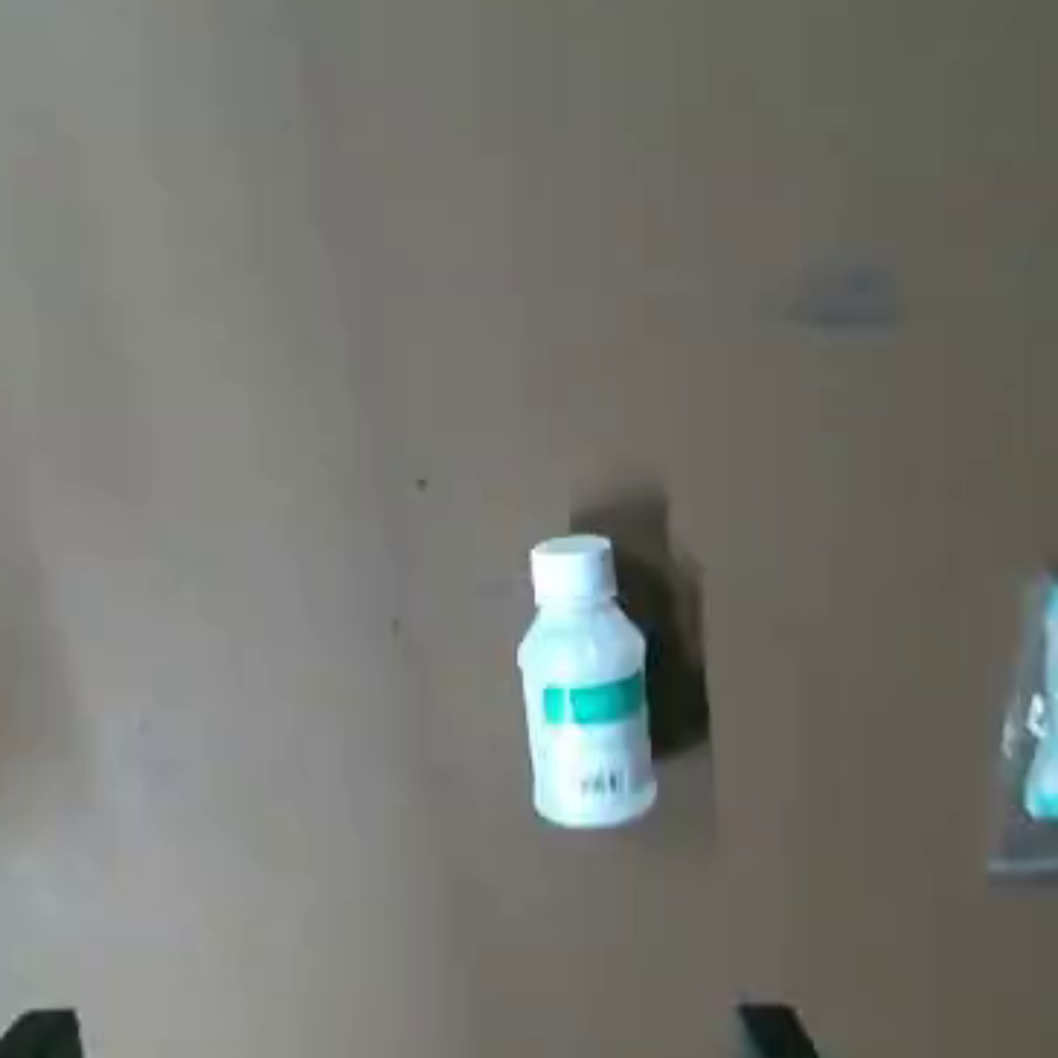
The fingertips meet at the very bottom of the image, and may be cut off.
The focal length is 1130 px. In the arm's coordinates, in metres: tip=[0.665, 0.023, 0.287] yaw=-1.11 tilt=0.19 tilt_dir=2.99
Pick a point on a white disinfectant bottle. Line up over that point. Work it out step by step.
White disinfectant bottle: at (582, 649)
Where the gripper would land: (535, 589)
Offset right in the image ≈ 0.017 m
Offset up in the image ≈ -0.018 m
Image right, in the arm's axes = (cos(yaw), sin(yaw)) = (cos(-1.11), sin(-1.11)) = (0.445, -0.896)
Image up, in the arm's axes = (-sin(yaw), cos(yaw)) = (0.896, 0.445)
Move = offset right × image right + offset up × image up = 0.017 × (0.445, -0.896) + (-0.018) × (0.896, 0.445) = (-0.009, -0.023) m
Target = tip + move = (0.665, 0.023) + (-0.009, -0.023) = (0.656, 0.000) m
Distance to move = √((-0.009)² + (-0.023)²) = 0.025 m
Lined up before moving (within 0.02 m)? 0.025 ≥ 0.02, so no
